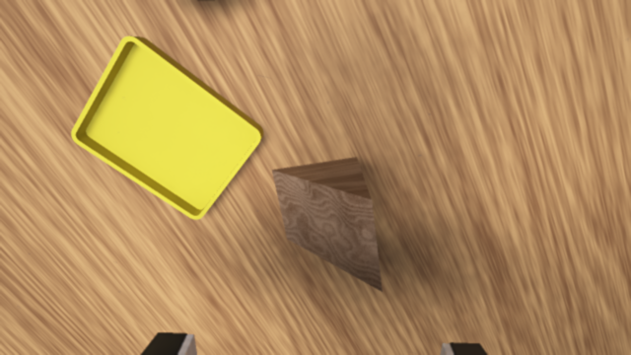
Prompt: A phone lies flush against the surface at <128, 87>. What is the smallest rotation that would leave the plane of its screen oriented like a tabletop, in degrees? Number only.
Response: 0

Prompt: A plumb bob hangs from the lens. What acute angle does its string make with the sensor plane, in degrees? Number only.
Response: 69

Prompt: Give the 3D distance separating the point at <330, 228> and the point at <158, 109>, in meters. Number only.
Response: 0.105

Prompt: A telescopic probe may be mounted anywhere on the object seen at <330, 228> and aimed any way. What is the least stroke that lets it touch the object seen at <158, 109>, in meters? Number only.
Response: 0.014

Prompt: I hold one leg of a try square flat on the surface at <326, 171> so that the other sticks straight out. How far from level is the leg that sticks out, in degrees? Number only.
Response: 0

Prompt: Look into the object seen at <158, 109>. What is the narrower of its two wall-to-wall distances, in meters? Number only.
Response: 0.058

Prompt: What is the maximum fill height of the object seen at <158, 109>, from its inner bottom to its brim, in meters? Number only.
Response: 0.008

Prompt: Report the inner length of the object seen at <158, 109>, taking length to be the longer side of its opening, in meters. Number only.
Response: 0.071

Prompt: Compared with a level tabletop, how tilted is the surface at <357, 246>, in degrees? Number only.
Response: 50

